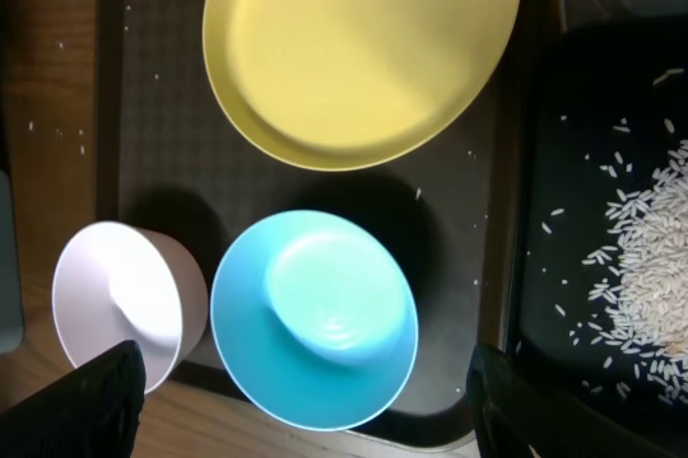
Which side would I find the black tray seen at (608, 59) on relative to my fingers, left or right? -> right
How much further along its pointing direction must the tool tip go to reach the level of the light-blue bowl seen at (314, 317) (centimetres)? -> 14.8 cm
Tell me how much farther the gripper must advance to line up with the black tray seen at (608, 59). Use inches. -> 5.9 in
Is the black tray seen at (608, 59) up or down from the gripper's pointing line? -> up
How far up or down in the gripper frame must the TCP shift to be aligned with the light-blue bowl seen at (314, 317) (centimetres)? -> down by 9.4 cm
